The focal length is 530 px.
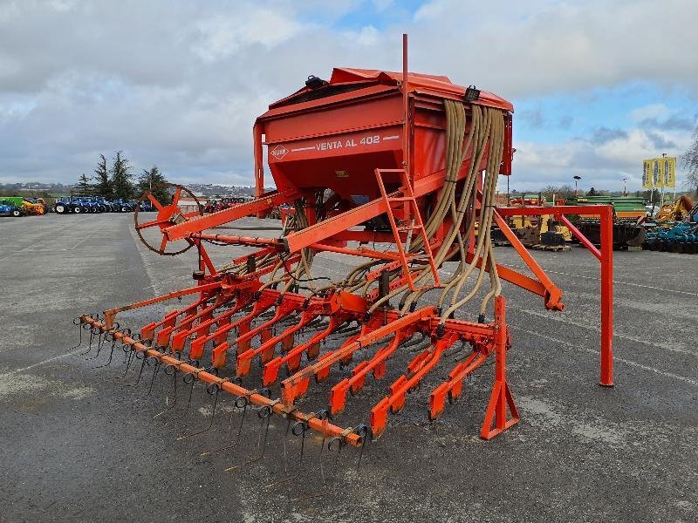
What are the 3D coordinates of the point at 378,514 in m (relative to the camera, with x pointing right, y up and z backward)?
(0.16, -1.41, -2.96)

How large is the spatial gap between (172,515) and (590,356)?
4584 millimetres

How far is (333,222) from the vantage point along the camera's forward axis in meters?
3.81

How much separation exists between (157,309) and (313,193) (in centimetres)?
404

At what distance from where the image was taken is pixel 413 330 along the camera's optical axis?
407 cm

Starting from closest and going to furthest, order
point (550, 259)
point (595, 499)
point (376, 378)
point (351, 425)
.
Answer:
point (595, 499) → point (351, 425) → point (376, 378) → point (550, 259)

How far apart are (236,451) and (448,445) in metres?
1.47

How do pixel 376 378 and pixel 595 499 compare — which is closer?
pixel 595 499

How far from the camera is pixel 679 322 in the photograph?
7293mm

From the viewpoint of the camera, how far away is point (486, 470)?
11.2ft

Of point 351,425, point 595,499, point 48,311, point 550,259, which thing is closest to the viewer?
point 595,499

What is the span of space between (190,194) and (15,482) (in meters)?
2.97

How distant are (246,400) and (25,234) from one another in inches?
1025

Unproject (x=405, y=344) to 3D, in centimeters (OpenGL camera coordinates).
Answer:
(43, -64, -409)

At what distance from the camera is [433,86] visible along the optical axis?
446 centimetres

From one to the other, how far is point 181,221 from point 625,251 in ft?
54.8

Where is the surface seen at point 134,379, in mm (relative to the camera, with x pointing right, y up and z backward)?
(-2044, -1128, -5090)

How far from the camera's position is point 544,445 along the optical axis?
3738mm

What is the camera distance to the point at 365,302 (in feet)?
14.7

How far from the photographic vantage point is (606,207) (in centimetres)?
468

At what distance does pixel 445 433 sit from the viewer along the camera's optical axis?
3.92 meters

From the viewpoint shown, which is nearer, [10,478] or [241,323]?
[10,478]

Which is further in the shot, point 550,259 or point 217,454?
point 550,259
